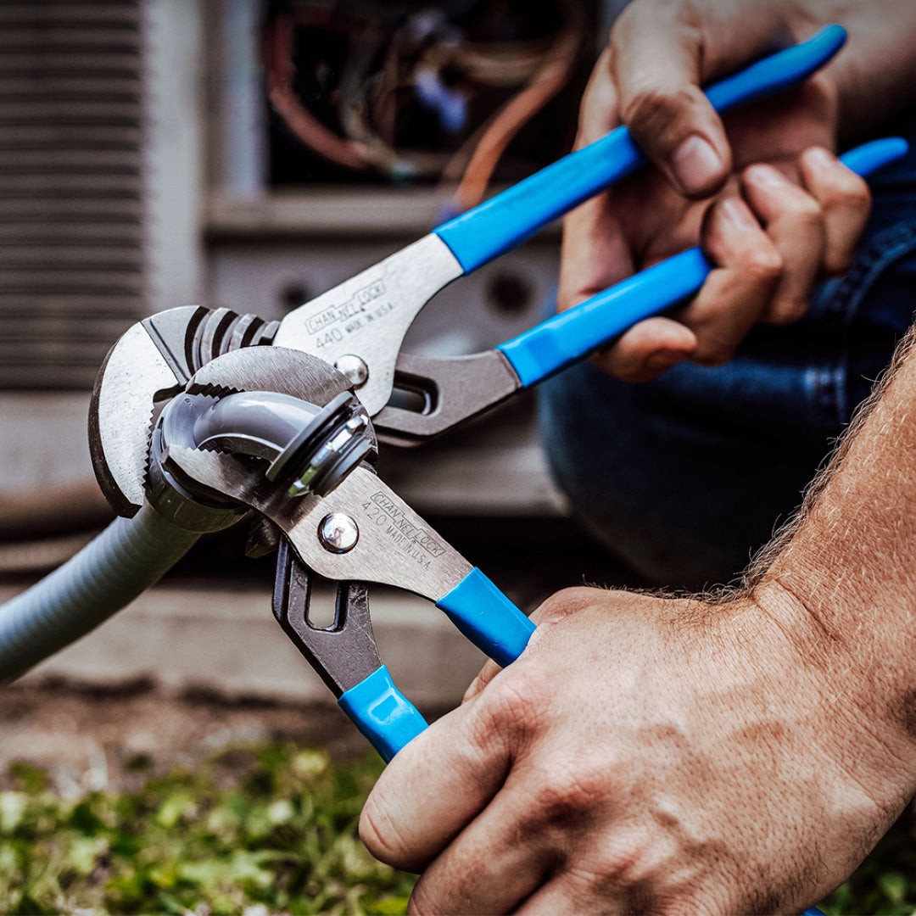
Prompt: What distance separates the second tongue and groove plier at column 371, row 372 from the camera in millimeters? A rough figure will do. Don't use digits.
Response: Four hundred forty-two millimetres

